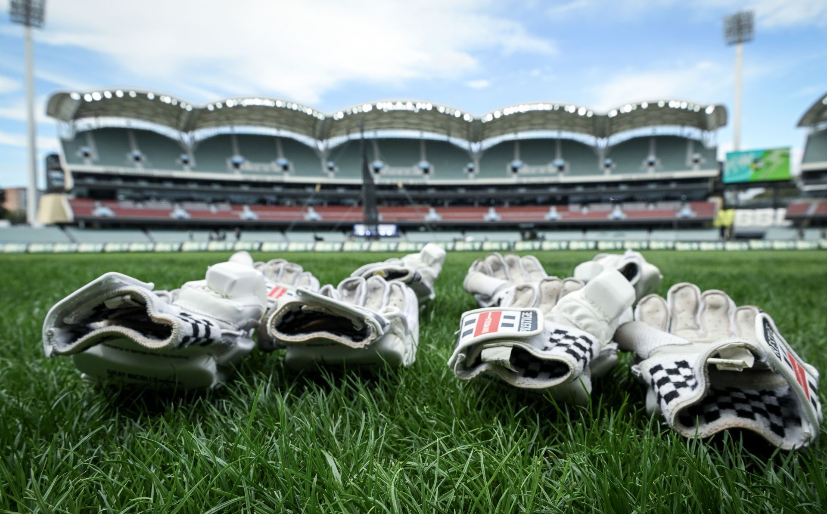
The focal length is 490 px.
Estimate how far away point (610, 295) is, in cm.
41.2
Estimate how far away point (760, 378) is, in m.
0.40
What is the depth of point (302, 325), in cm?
42.2
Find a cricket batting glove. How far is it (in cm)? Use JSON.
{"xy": [159, 328], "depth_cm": 41.2}
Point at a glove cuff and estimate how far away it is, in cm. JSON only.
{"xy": [735, 392], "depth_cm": 40.2}
